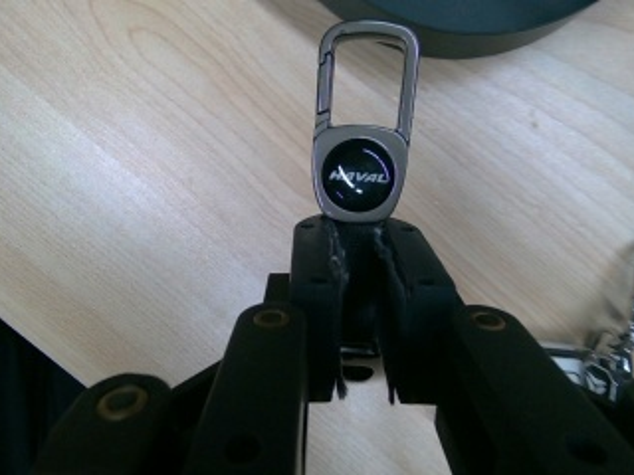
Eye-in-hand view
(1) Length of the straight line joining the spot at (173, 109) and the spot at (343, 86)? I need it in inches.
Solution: Approximately 2.8 in.
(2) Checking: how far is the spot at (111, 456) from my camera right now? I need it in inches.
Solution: Approximately 1.9 in.
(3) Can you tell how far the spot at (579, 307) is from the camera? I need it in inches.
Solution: Approximately 7.1 in.
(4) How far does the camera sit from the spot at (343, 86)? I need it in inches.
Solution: Approximately 6.9 in.
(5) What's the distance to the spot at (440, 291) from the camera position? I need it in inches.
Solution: Approximately 3.0 in.
